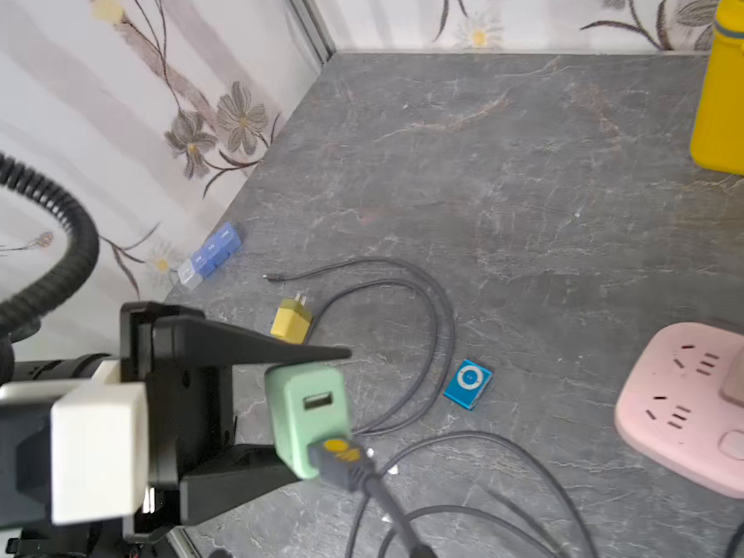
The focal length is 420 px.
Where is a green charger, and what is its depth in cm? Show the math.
Pixel: (305, 389)
Opposite edges: (271, 426), (348, 412)
Size in the image = √((348 − 271)² + (426 − 412)²) = 78 px
Real size ≈ 3.3 cm
Depth = focal length × real size ÷ size in the image = 420 × 3.3 ÷ 78 = 17.8 cm
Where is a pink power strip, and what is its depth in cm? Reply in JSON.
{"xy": [736, 451], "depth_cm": 26.9}
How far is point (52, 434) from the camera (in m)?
0.10
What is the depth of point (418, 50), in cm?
65.5
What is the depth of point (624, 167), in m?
0.41
